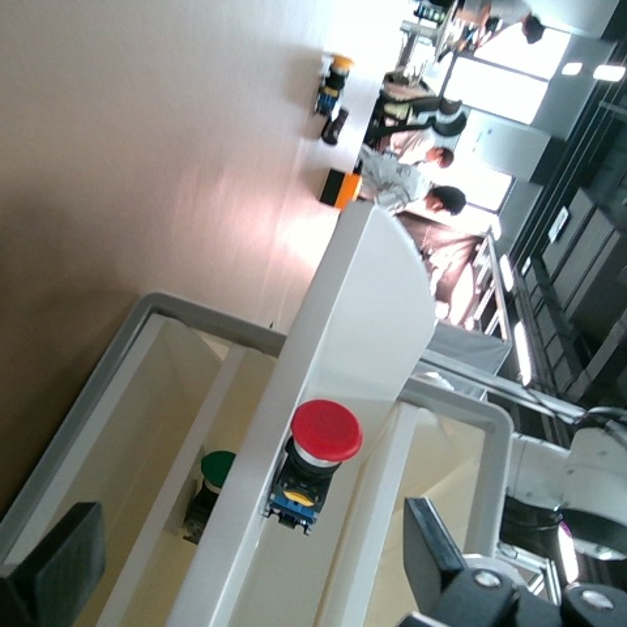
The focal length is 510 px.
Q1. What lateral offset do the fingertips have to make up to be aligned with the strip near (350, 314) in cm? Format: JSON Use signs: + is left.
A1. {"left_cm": -4.3}

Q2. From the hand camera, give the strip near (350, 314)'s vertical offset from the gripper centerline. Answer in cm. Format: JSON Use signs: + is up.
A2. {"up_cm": 5.5}

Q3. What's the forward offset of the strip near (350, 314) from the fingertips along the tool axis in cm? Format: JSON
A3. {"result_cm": 11.4}

